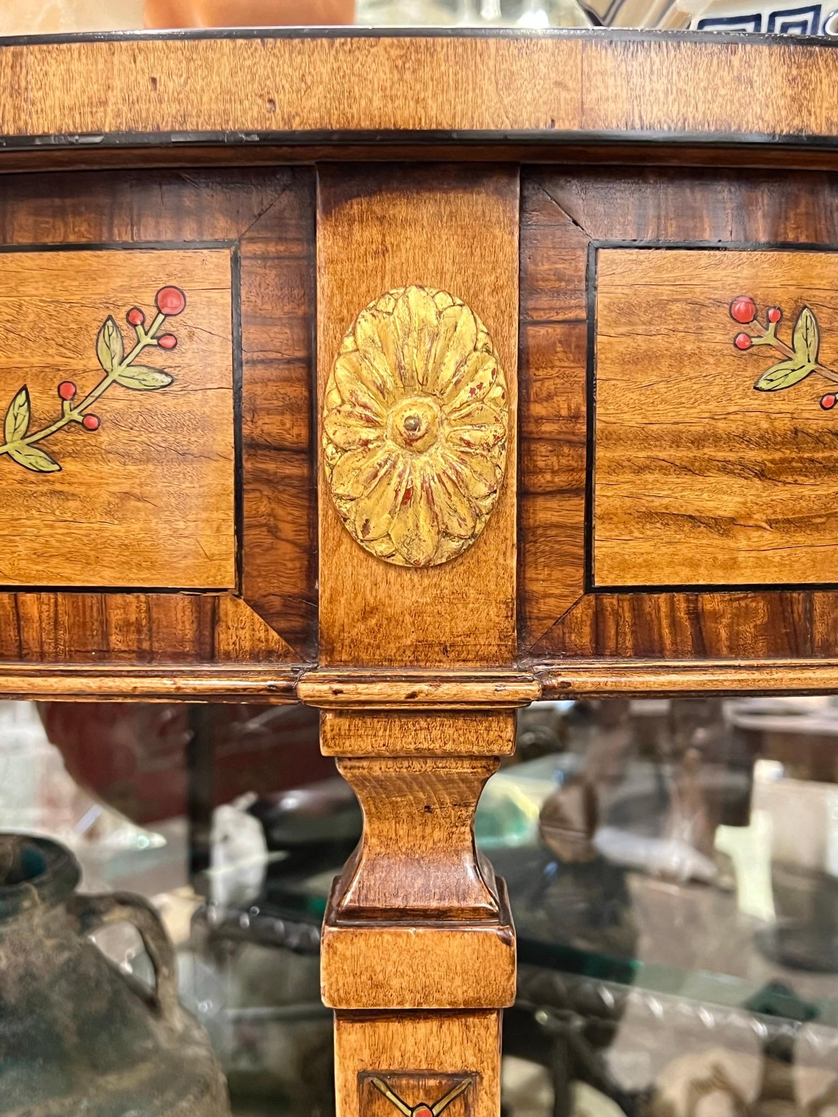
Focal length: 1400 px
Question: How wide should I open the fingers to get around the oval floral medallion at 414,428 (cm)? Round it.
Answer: 4 cm

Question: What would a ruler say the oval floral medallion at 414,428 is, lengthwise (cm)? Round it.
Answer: 7 cm

